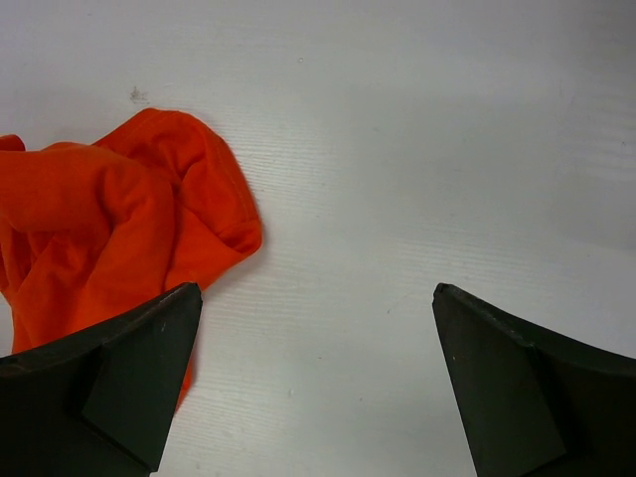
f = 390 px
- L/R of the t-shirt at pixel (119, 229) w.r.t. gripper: left
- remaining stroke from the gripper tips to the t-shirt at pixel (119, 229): 104 mm
